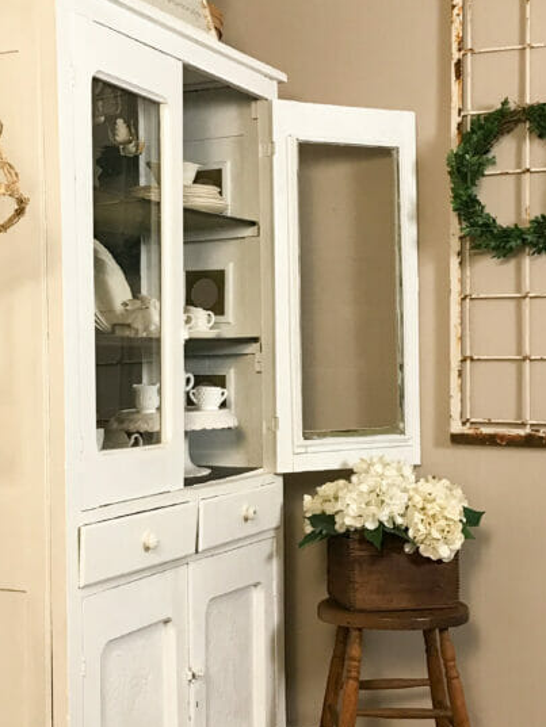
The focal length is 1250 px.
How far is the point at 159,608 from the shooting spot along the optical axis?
2702 mm

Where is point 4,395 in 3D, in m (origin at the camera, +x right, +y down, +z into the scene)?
(-0.52, 0.06, 2.41)

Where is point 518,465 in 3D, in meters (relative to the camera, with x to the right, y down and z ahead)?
(0.68, 0.28, 3.51)

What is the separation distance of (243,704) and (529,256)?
1.42 meters

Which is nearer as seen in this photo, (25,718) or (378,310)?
(25,718)

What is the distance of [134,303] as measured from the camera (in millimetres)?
2675

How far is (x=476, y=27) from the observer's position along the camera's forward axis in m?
3.52

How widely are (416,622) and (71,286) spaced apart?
130 cm

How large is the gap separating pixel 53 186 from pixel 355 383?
128 cm

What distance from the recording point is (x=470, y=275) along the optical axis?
353cm

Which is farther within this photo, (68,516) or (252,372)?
(252,372)

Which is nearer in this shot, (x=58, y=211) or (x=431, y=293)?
(x=58, y=211)

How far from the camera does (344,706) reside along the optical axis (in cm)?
315

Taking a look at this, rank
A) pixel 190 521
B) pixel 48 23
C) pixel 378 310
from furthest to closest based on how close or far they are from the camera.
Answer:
pixel 378 310 > pixel 190 521 > pixel 48 23

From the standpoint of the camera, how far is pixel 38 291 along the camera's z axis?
239cm

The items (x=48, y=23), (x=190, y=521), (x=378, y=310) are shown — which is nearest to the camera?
(x=48, y=23)

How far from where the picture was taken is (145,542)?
261 centimetres

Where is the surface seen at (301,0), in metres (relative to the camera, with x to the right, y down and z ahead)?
(0.09, -1.09, 3.73)

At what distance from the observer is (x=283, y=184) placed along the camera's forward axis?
129 inches

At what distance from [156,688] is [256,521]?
0.57 meters

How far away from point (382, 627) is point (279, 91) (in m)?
1.62

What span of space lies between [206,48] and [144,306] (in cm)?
69

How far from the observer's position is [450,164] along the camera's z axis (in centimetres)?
345
